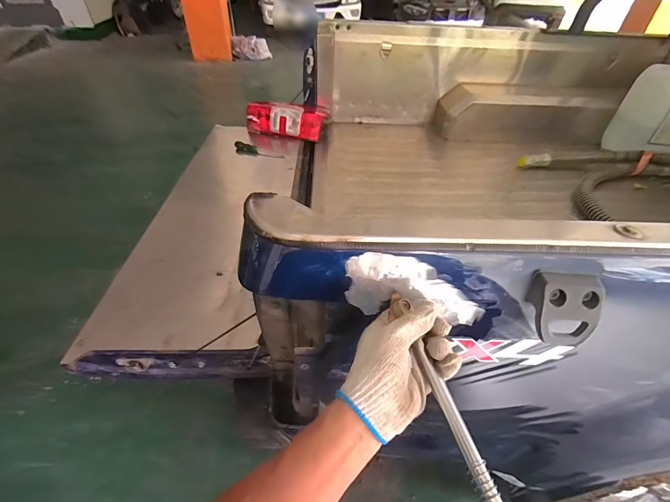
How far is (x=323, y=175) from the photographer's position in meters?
1.412

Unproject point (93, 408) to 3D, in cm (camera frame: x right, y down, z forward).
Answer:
(-104.3, 68.2, 141.5)

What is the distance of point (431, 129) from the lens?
1.780m

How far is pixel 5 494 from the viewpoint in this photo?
47.15 inches

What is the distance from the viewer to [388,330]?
31.9 centimetres

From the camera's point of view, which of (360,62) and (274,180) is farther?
(360,62)

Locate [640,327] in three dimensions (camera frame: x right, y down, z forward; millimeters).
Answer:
(481, 121, 516)

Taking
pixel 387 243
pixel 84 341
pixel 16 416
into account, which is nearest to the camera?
pixel 387 243

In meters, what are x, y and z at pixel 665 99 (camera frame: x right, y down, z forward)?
(1.353, -0.620, 1.342)

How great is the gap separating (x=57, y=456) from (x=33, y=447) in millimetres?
99

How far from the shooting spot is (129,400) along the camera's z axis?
1.463 meters

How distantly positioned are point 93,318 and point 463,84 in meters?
1.828

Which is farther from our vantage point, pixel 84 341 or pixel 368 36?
pixel 368 36

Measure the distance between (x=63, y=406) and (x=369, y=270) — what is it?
1.682 meters

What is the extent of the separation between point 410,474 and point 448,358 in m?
1.209

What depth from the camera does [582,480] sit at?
712 mm

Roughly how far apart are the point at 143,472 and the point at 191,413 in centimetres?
25.5

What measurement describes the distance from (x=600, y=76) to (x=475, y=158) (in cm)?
81.5

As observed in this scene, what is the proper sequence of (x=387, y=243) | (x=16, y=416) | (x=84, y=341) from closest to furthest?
(x=387, y=243) < (x=84, y=341) < (x=16, y=416)

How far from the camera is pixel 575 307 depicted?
1.276ft

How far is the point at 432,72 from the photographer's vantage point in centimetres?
164.8

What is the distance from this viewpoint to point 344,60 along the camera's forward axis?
5.217 feet

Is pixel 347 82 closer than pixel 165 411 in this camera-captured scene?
No
